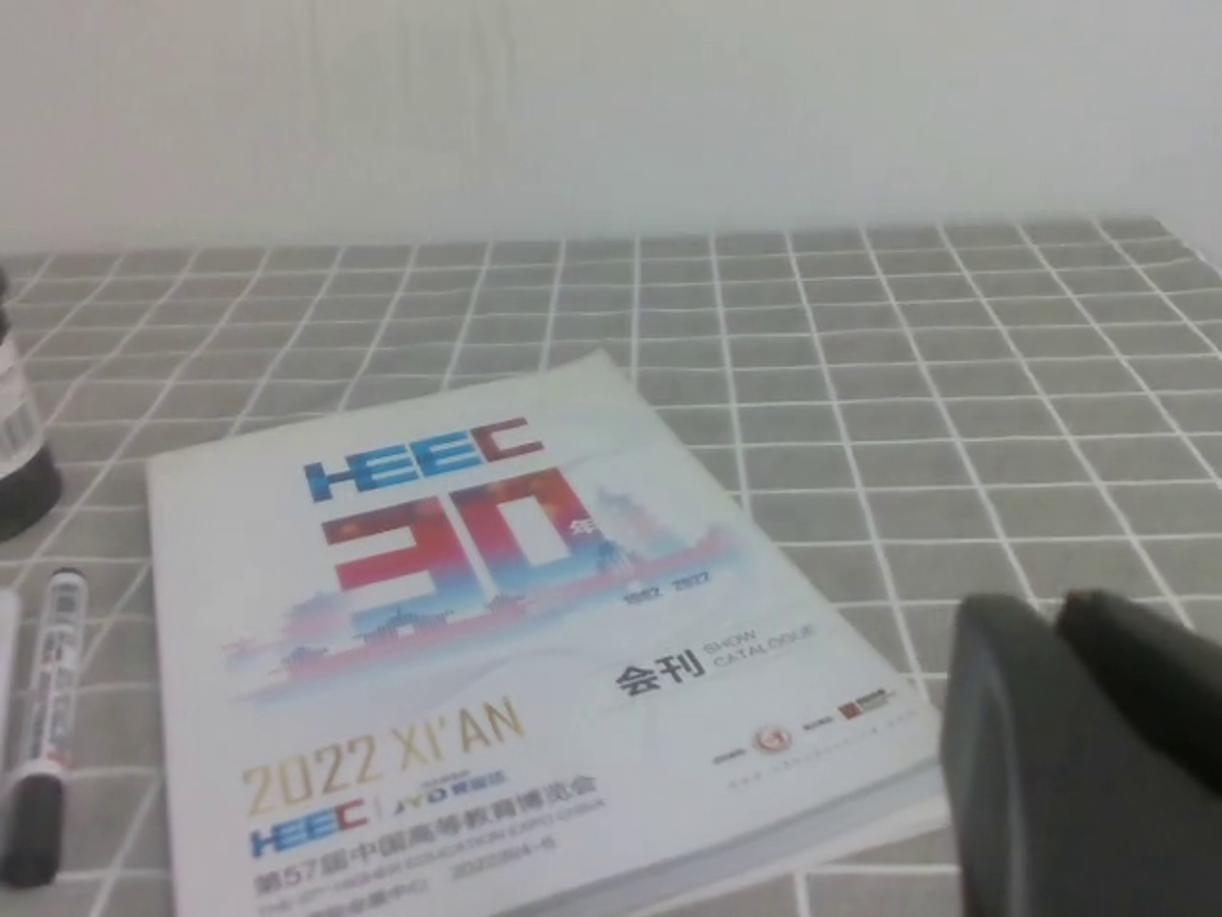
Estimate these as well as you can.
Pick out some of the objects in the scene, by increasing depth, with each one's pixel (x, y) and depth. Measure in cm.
1. white marker pen: [37, 786]; 34.2 cm
2. white book: [508, 646]; 37.4 cm

